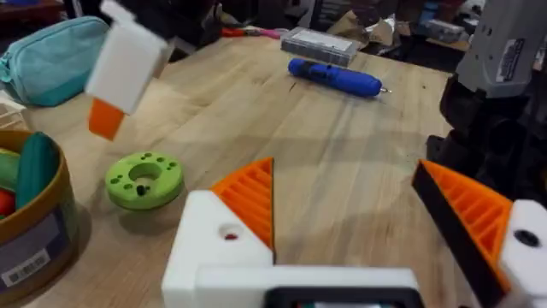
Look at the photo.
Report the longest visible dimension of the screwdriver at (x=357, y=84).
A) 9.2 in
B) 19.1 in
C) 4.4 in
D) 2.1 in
A)
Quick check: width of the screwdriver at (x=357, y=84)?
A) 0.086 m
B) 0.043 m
B)
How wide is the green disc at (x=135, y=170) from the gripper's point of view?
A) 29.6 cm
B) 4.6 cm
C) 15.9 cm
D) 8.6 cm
D)
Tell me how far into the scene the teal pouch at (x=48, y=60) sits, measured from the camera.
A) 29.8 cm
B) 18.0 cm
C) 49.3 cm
C)
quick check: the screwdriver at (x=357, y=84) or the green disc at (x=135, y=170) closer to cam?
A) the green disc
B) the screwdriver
A)
